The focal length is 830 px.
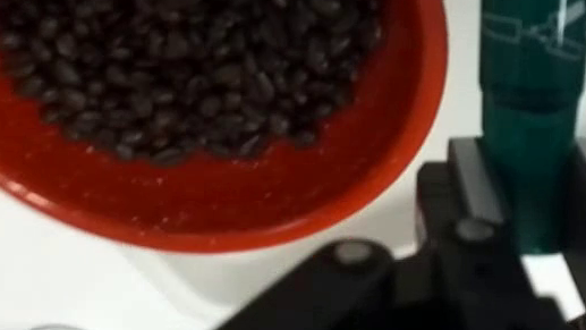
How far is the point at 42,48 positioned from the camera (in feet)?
0.889

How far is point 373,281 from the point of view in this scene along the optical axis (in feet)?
0.377

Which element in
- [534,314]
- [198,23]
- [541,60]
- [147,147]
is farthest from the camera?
[147,147]

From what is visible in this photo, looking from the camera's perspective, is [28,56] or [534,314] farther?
[28,56]

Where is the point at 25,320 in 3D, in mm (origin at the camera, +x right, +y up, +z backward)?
(-122, -70, -401)

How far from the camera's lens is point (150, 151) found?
29.0 cm

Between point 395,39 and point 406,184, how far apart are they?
0.088m

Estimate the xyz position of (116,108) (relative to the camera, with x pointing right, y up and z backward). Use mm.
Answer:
(-58, 19, -280)

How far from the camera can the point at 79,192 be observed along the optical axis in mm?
281

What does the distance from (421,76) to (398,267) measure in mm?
109

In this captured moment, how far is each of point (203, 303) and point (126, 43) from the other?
0.397 feet

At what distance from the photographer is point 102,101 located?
28.0 centimetres

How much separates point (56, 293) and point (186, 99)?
0.149 m

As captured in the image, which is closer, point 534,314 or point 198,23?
point 534,314

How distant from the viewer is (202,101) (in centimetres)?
27.7

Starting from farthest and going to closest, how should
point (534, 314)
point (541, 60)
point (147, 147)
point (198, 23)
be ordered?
1. point (147, 147)
2. point (198, 23)
3. point (541, 60)
4. point (534, 314)

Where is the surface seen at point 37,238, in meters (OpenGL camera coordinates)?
(-0.106, -0.030, -0.365)

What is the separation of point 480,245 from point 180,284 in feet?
0.766

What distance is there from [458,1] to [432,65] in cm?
6.0

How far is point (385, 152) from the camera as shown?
0.805ft

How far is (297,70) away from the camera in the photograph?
0.261 meters

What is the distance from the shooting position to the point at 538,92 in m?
0.147

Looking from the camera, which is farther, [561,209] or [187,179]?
[187,179]
